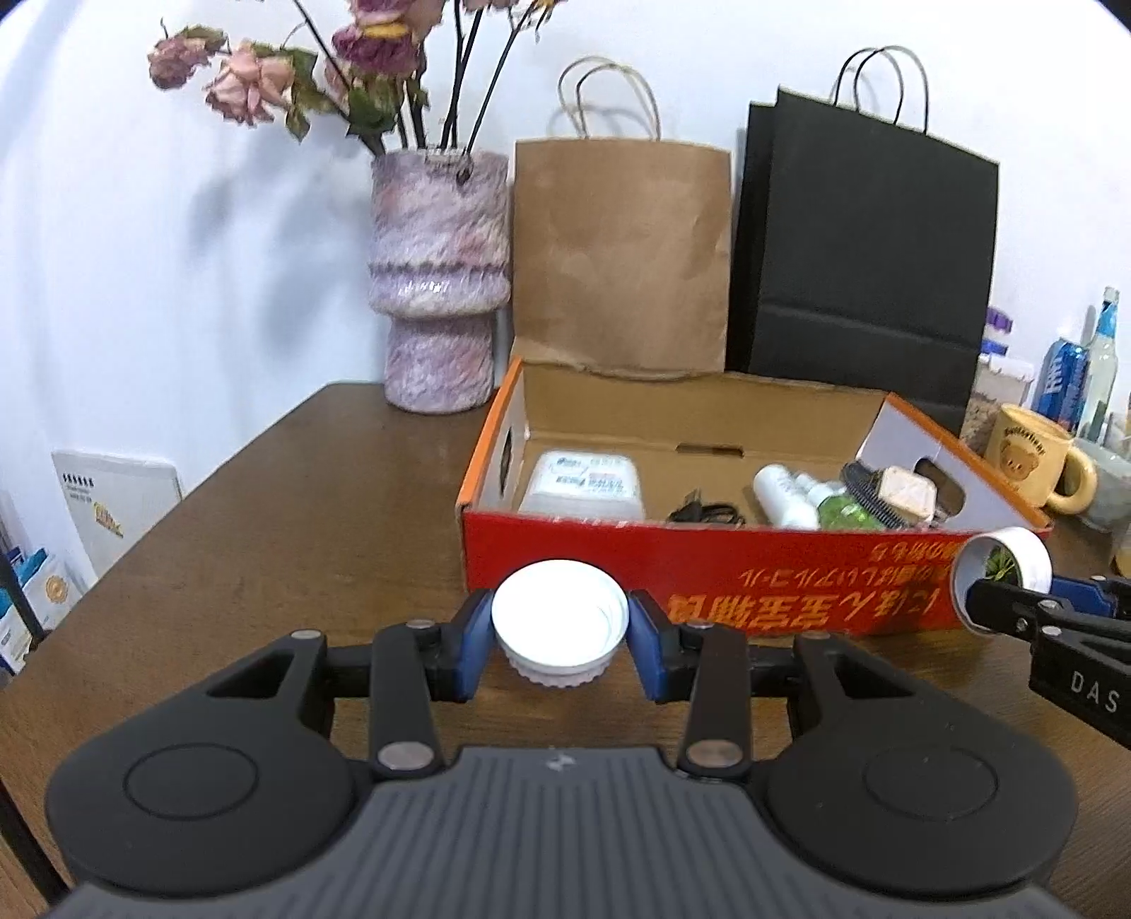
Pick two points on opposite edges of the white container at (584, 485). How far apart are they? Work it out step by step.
True size ≈ 6.1 cm
Edges: (529, 481), (641, 491)
Size in pixels = √((641 − 529)² + (491 − 481)²) = 112 px
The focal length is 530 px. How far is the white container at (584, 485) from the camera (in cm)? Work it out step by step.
Depth = focal length × true size / size in pixels = 530 × 6.1 / 112 = 28.9 cm
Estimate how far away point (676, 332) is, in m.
0.470
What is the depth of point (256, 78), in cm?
25.7
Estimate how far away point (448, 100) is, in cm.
44.5
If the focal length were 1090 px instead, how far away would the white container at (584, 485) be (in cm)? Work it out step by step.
Depth = focal length × true size / size in pixels = 1090 × 6.1 / 112 = 59.4 cm
